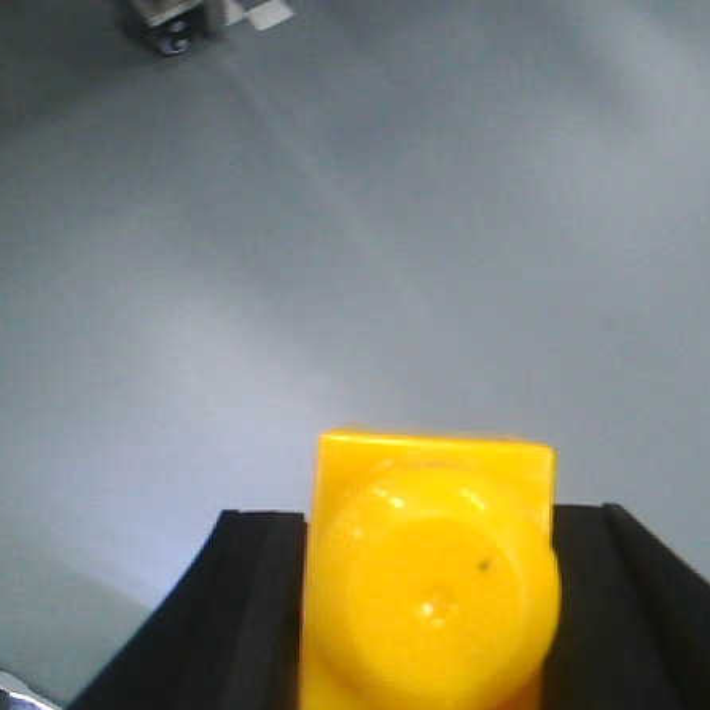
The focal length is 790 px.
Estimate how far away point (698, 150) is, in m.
1.44
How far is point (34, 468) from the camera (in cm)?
107.2
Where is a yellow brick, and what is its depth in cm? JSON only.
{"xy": [429, 623], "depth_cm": 10.5}
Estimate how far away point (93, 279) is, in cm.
118.3
